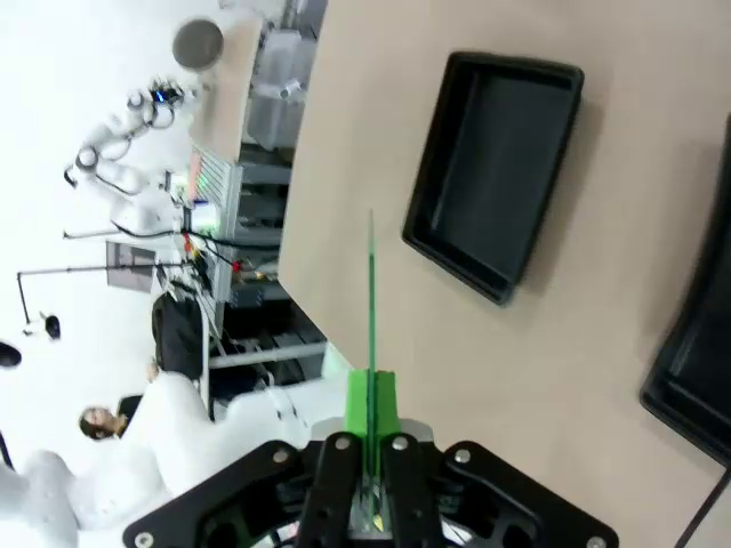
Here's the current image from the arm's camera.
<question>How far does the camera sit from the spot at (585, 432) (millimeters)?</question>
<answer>About 270 millimeters</answer>
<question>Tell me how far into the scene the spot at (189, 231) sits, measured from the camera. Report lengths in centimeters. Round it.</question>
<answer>About 155 centimeters</answer>
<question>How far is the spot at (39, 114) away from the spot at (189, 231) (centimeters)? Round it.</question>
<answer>About 187 centimeters</answer>
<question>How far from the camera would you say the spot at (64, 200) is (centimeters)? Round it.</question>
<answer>About 230 centimeters</answer>
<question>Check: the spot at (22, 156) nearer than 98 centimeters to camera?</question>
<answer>No</answer>
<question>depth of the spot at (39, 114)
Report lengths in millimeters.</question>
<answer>About 2003 millimeters</answer>
